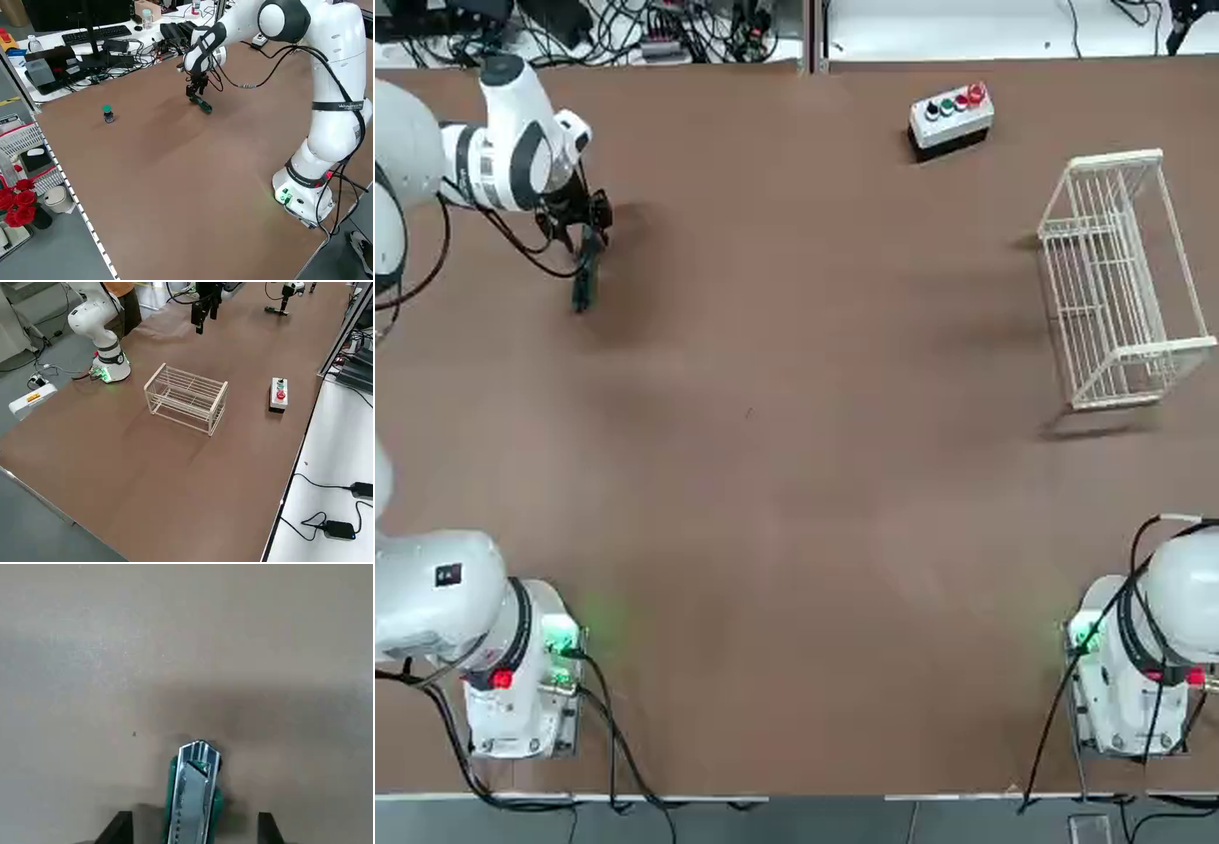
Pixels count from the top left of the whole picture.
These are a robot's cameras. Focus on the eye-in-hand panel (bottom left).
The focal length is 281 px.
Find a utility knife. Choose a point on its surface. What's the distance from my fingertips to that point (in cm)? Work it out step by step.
Where the fingertips would meet: pixel (196, 821), depth ~ 15.6 cm
Utility knife: pixel (189, 820), depth ~ 14.6 cm
Ahead = object depth - fingertip depth = 14.6 - 15.6 = -1.0 cm
Right of the fingertips ~ -0.3 cm
Down from the fingertips ~ -0.4 cm
Straight-line distance = sqrt(ahead**2 + right**2 + down**2) = sqrt((-1.0)**2 + (-0.3)**2 + (-0.4)**2) = 1.1 cm
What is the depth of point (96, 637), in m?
0.15
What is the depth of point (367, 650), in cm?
14.9
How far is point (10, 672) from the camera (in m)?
0.15
